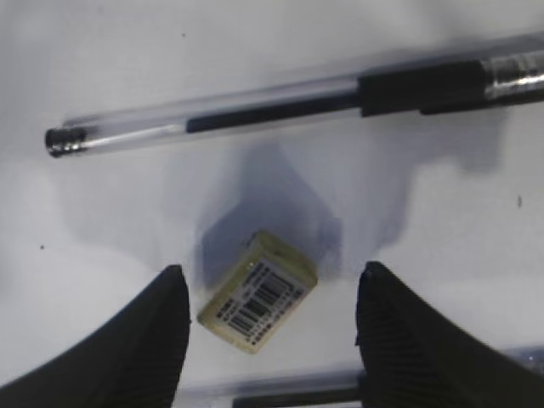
1. Depth-wise, the surface at 444,390 or the small yellow eraser @ 257,303: which comes first?
surface at 444,390
2. the depth at the surface at 245,263? Give it in centimeters. Leave out the unit.
11.8
3. Based on this photo, what's the distance between the surface at 178,311 and the small yellow eraser @ 257,303? Give it in centimeters. Leave out the unit.
2.4
4. Estimate how far from the lens the surface at 427,126 is. Give it in centimeters. Leave out the unit.
11.4
5. How far away does the surface at 370,162 sit from the point where this was shot? Give it in centimeters. Leave out the unit.
11.8
6. I need the depth offset of the surface at 108,213 relative to the surface at 501,392, please. Give it in centimeters. Leave out the unit.
6.3
7. At what distance from the camera does the surface at 178,311 appear? Give it in centimeters. Leave out the unit.
10.7
